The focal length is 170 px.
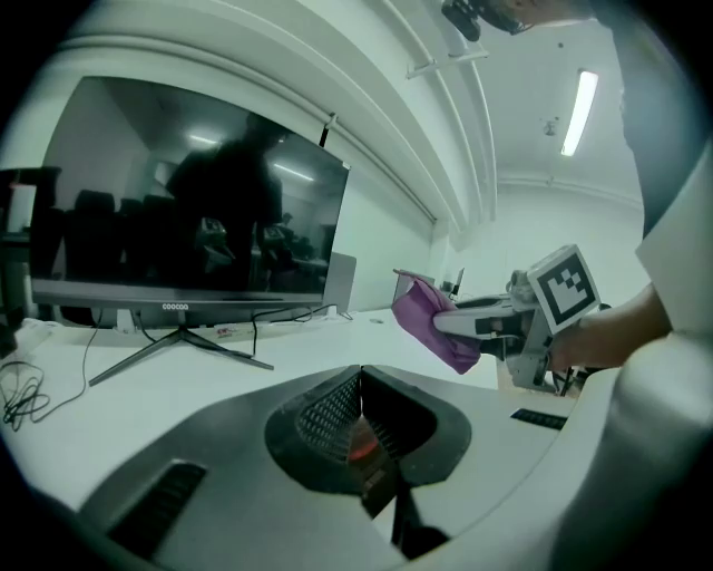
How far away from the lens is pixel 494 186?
1.277 m

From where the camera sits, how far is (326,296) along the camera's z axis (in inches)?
23.74

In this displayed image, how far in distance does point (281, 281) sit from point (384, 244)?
1.099 meters

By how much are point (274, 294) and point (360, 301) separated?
92.3 cm

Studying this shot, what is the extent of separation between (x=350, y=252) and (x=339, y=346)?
0.717m

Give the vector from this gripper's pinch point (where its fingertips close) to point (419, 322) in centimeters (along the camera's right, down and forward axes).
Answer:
(7.9, 0.1, 11.9)

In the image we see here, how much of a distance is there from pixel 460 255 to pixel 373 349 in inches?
109.53

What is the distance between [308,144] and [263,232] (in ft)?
0.681

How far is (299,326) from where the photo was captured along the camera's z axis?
50.7 centimetres

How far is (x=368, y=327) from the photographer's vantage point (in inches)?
24.72

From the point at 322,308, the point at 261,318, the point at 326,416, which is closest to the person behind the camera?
the point at 326,416

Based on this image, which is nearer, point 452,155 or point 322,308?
point 322,308

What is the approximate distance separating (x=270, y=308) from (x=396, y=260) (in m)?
1.306

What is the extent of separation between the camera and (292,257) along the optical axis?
0.332 metres

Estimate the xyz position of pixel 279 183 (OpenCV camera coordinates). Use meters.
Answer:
(-0.149, -0.189, 0.269)

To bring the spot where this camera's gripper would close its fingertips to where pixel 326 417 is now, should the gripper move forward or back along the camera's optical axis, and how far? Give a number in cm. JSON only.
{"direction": "back", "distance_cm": 4.2}

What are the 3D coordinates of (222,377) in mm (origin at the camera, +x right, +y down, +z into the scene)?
(-231, 157, 217)

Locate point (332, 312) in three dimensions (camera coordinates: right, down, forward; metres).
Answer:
(-0.100, 0.108, 0.633)

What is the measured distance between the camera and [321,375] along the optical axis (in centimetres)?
8.9

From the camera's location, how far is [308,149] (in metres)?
0.286

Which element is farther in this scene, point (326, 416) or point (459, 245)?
point (459, 245)

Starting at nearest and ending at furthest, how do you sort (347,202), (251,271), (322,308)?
1. (251,271)
2. (322,308)
3. (347,202)

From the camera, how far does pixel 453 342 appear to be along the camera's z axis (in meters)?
0.203

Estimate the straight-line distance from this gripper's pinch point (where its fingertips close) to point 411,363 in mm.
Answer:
354

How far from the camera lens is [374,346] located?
0.473m

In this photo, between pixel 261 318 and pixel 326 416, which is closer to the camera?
pixel 326 416

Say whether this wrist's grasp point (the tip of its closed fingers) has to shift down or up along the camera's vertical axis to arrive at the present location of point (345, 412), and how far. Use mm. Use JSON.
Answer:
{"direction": "down", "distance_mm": 19}
